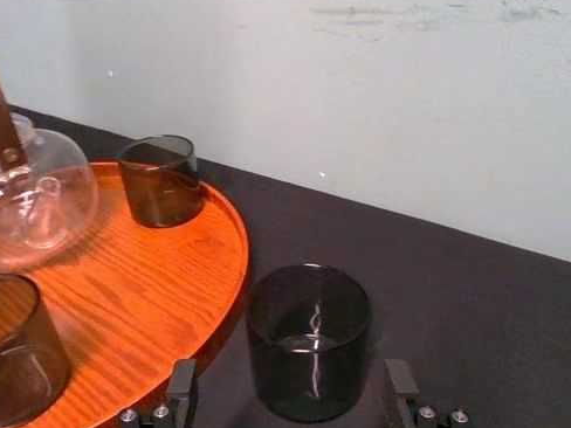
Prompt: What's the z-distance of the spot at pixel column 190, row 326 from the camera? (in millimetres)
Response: 302 millimetres

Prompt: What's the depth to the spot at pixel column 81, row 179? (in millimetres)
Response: 379 millimetres

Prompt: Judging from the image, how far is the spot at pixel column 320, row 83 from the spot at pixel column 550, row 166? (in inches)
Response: 7.9 inches

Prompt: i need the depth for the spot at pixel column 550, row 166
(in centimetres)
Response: 35.0 centimetres

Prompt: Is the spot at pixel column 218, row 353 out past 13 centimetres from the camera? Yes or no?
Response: yes

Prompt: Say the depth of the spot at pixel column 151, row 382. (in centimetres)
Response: 26.4 centimetres

